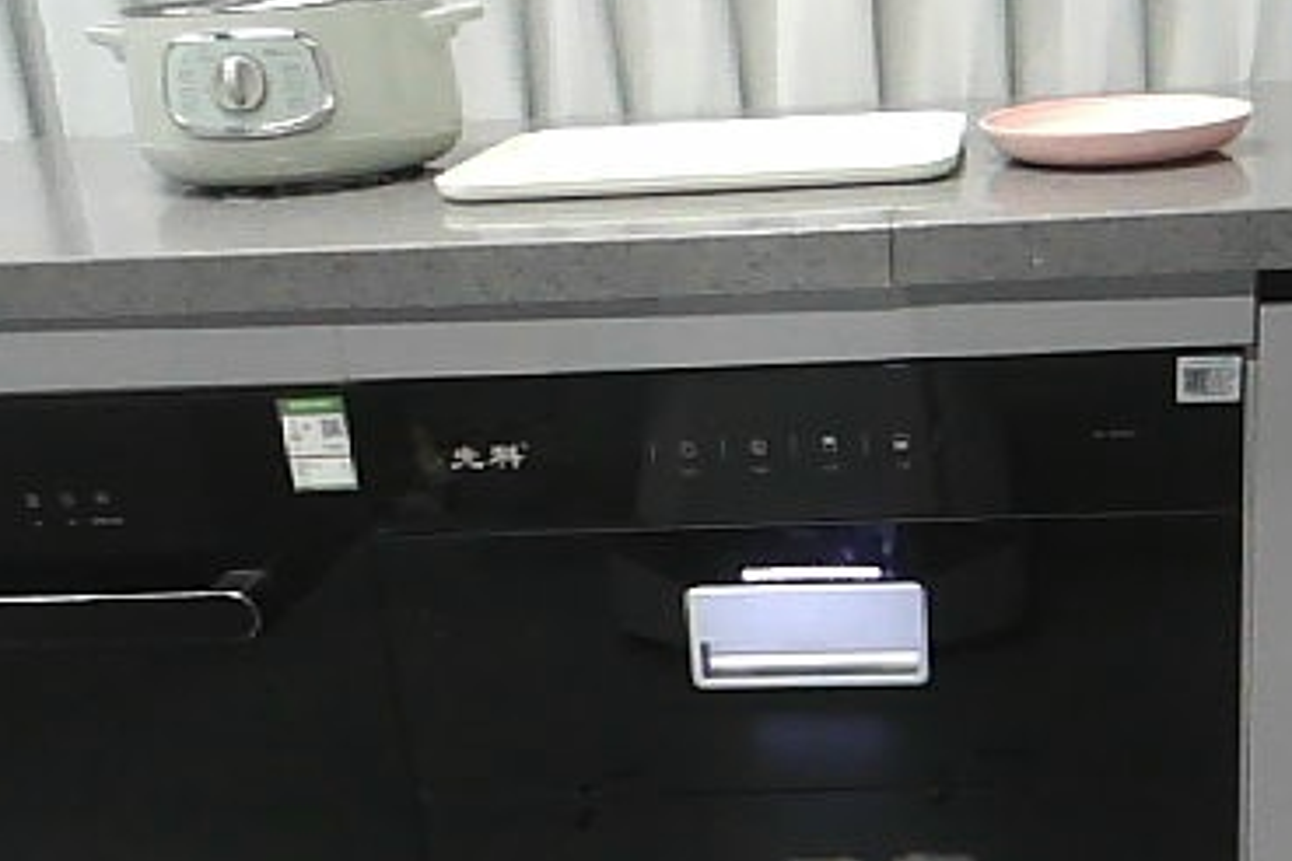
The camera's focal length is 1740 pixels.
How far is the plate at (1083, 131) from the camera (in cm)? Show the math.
Actual size ≈ 18.8 cm
Edges: (985, 131), (1237, 131)
Apparent size = 1237 − 985 = 252 px
Distance = focal length × actual size / apparent size = 1740 × 18.8 / 252 = 129.8 cm
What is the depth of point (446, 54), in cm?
137.3
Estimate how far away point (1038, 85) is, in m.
1.677
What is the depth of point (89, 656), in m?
1.232
